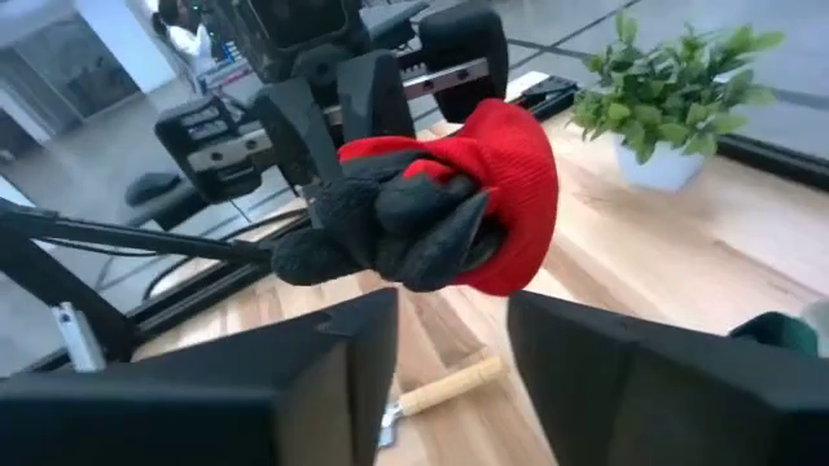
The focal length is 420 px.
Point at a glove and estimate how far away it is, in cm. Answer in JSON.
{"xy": [435, 214], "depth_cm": 13.5}
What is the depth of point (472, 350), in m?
0.38
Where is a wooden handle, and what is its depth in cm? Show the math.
Position in the image: (464, 381)
Opposite edges: (400, 408), (504, 364)
Span in the image = √((504 - 400)² + (408 - 364)²) = 113 px
True span ≈ 9.2 cm
Distance = focal length · true span / span in the image = 420 · 9.2 / 113 = 34.2 cm
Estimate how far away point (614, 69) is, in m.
0.39
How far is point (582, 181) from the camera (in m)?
0.49
